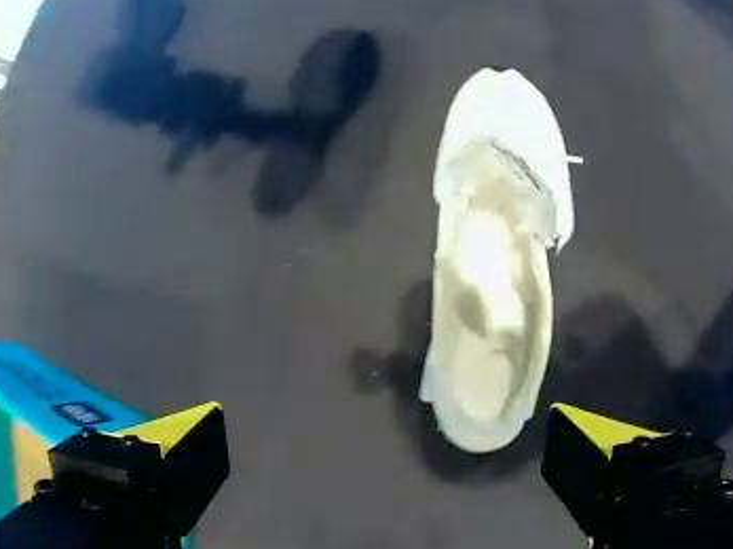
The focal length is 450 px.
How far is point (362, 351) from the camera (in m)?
0.369
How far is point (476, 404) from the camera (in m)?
0.268
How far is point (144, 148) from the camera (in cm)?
46.0
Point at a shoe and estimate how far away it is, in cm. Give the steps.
Position in the image: (489, 264)
Edge pixels: (434, 257), (548, 265)
Span in the image = sqrt((548 - 434)^2 + (265 - 257)^2) = 114 px
True span: about 6.9 cm
Depth = focal length * true span / span in the image = 450 * 6.9 / 114 = 27.2 cm
